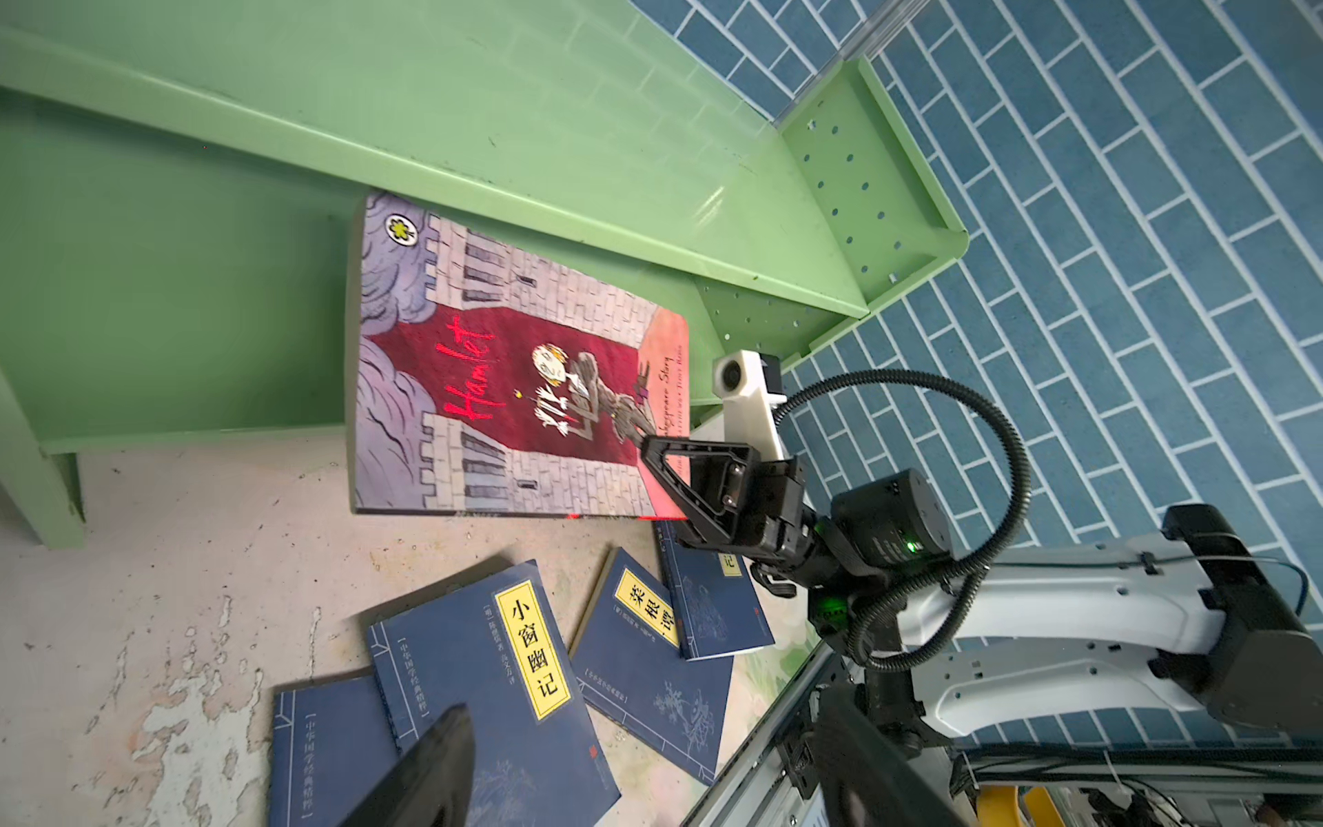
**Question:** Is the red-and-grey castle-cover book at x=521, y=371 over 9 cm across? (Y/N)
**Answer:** Y.

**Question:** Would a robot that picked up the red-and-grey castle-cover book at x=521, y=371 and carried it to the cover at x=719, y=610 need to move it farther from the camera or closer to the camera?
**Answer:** Farther.

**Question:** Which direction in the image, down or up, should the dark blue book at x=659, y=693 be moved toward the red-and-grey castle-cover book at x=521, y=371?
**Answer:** Up.

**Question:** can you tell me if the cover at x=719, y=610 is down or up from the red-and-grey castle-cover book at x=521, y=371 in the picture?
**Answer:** Down.

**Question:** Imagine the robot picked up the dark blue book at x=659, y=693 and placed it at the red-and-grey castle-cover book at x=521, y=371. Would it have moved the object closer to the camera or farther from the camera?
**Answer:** Closer.

